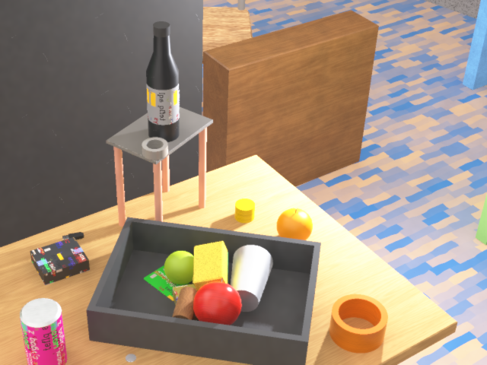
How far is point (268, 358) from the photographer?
4.679 ft

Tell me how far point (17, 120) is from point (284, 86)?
3.775ft

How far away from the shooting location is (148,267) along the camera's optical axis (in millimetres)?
1628

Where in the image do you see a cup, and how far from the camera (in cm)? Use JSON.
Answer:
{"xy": [250, 274], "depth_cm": 152.0}

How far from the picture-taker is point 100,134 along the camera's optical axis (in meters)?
1.991

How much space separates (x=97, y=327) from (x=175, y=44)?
0.791 m

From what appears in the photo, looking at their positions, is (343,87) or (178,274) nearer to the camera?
(178,274)

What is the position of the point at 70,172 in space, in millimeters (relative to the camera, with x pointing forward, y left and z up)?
(1997, 412, 23)

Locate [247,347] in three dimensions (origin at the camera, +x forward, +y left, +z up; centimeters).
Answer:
(141.8, -0.7, -27.9)

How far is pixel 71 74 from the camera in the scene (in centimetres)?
185.7

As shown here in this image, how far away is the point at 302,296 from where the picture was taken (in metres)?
1.579

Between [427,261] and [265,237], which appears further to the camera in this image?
[427,261]

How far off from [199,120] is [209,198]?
21.6 cm

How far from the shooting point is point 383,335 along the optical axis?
1.484 metres

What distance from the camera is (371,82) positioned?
147.68 inches

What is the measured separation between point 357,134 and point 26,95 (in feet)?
5.251

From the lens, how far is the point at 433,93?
3.694 meters
